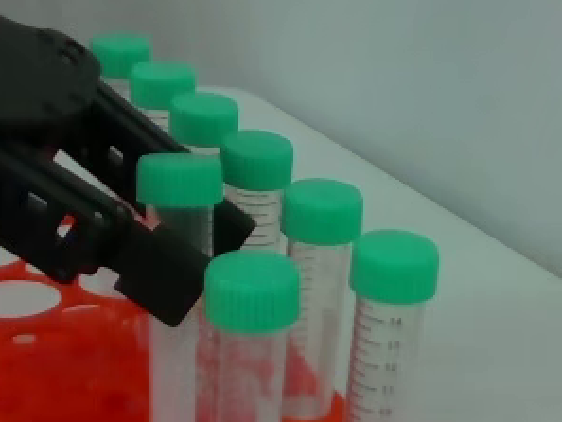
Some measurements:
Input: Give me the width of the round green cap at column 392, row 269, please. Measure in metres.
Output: Around 0.019 m across.
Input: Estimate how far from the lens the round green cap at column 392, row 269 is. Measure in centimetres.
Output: Looks like 24.8 cm.
